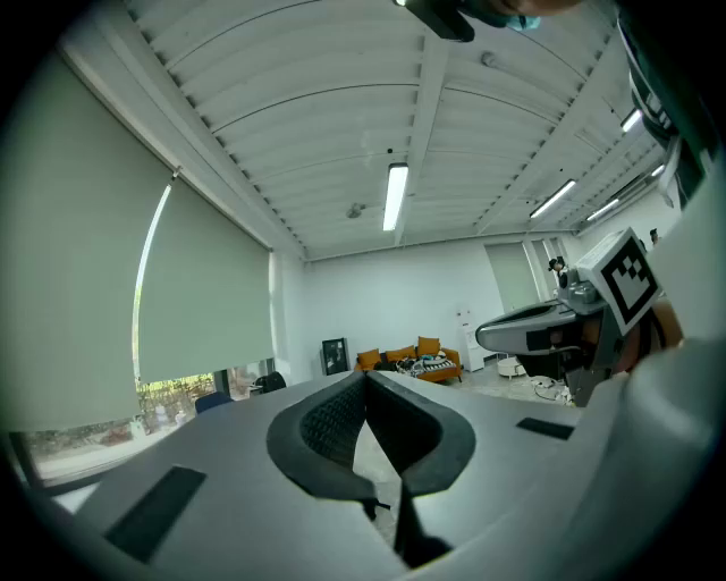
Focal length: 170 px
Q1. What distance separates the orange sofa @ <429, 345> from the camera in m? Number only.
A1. 3.27

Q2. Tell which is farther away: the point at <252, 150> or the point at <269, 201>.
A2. point at <269, 201>

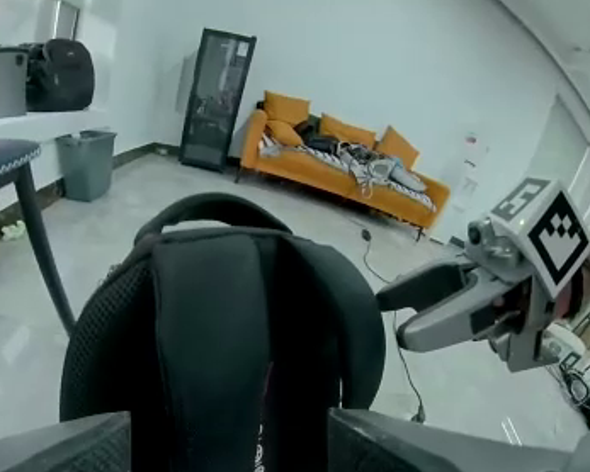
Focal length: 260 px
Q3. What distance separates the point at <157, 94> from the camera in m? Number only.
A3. 2.09

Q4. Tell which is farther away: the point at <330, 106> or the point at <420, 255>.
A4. point at <330, 106>

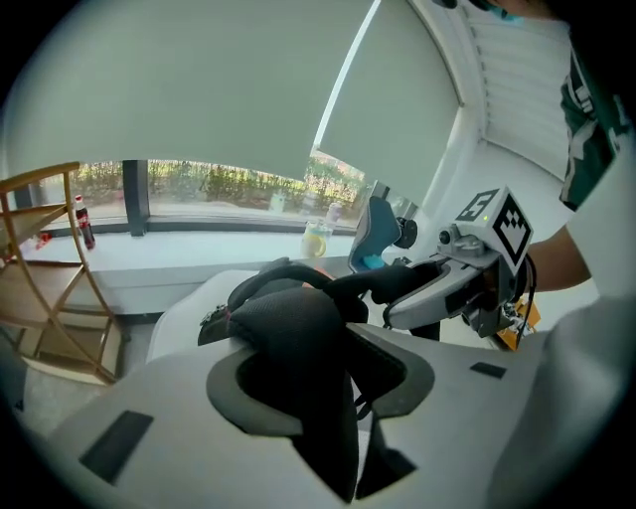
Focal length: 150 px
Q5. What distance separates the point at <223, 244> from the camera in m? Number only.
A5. 0.71

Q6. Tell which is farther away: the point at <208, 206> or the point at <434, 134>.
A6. point at <434, 134>

